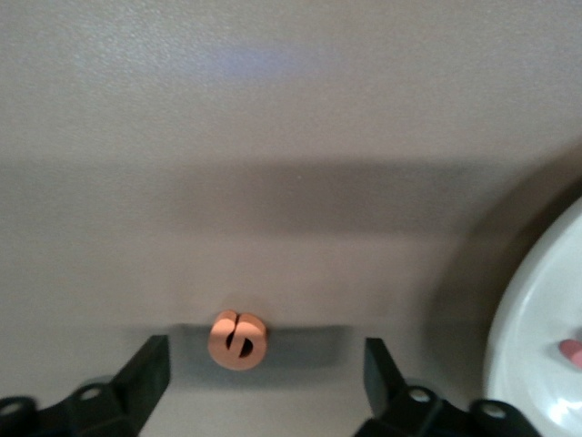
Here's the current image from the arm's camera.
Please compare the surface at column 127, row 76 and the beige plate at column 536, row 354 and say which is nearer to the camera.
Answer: the surface at column 127, row 76
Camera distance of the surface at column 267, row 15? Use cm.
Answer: 12.6 centimetres
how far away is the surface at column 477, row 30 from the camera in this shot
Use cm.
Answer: 12.8 centimetres
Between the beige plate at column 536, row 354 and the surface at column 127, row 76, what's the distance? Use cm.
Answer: 20.8 centimetres
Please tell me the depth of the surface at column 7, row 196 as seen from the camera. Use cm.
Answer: 14.3 centimetres
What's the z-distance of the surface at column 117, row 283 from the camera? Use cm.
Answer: 15.3 centimetres
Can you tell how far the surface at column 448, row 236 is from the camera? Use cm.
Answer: 14.9 centimetres
